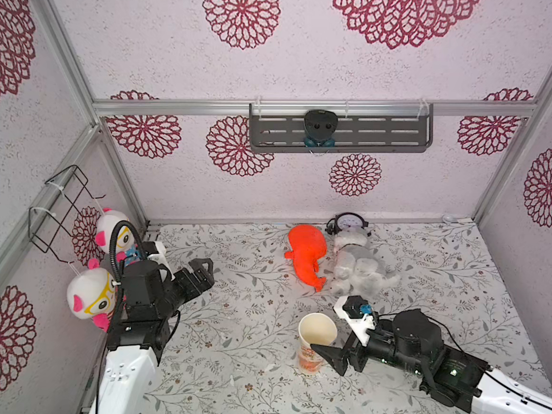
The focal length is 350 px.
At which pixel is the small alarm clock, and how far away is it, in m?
(342, 220), 1.216 m
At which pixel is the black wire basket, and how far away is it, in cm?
(53, 222), 76.9 cm
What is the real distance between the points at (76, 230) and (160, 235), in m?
0.314
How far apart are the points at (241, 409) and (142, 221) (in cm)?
75.2
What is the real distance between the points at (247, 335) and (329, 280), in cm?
29.7
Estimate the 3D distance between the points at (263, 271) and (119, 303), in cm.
54.6
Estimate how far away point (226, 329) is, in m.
0.980
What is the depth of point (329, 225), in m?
1.224
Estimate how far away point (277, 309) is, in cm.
101.9
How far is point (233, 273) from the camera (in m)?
1.101
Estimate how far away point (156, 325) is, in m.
0.580
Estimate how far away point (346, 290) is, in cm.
102.2
